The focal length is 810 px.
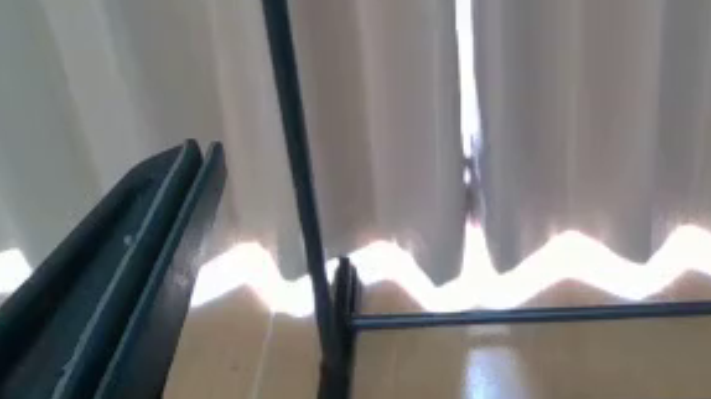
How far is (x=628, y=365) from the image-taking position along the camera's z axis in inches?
39.03

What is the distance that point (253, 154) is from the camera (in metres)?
1.089

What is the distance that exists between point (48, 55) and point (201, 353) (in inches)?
16.58

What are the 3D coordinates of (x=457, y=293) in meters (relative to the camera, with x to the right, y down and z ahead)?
(0.143, 0.129, 1.120)

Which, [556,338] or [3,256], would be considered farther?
[3,256]

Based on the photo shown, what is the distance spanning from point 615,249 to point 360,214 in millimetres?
358

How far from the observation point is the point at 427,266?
1.123 meters

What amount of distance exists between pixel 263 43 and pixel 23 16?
292 millimetres

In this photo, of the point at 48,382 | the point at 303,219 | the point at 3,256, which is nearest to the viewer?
the point at 48,382

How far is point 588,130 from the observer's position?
1.000 m

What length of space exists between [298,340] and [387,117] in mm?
321

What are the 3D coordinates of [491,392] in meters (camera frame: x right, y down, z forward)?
(0.170, 0.238, 0.994)

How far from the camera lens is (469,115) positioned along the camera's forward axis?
0.998 metres

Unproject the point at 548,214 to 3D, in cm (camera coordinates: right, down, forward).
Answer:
(26.5, 1.9, 108.8)

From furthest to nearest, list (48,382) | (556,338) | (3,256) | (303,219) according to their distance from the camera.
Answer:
(3,256) → (556,338) → (303,219) → (48,382)

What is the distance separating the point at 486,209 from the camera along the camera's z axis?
1.062m

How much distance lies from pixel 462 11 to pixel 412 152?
7.92 inches

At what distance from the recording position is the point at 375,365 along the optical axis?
105.2 cm

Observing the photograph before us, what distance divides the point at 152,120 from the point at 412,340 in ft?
1.419

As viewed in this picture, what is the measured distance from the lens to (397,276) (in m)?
1.165

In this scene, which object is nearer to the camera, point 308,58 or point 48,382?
point 48,382

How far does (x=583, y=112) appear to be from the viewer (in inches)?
38.87
